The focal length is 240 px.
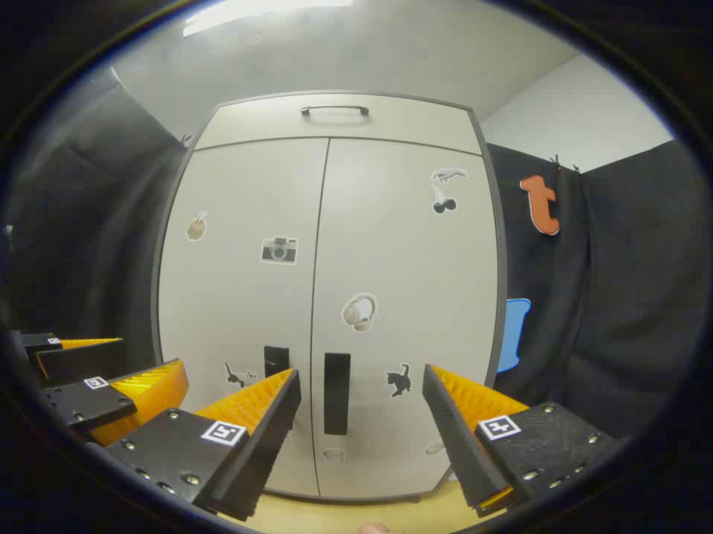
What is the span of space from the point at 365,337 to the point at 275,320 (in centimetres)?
9.5

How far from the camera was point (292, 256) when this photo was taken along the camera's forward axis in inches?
9.59

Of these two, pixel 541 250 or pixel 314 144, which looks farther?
pixel 541 250

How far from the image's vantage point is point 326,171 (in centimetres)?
25.9

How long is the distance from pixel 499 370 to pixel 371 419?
0.451 metres

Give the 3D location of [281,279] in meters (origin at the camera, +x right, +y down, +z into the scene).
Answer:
(-0.079, 0.015, 0.240)

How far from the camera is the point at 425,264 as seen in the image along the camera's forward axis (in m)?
0.241

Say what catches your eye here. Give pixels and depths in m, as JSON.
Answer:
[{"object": "dark vertical handle", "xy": [336, 393], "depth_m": 0.224}]

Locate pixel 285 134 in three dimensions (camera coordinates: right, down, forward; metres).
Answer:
(-0.097, -0.205, 0.270)

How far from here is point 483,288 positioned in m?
0.236

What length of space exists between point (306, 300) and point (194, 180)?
25.7cm

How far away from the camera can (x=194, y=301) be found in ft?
0.787

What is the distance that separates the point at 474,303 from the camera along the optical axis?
0.768ft

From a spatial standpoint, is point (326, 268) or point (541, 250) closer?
point (326, 268)

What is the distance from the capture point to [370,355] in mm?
229

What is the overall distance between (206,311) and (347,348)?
173 mm

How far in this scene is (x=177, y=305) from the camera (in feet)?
0.788

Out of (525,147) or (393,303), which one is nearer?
(393,303)
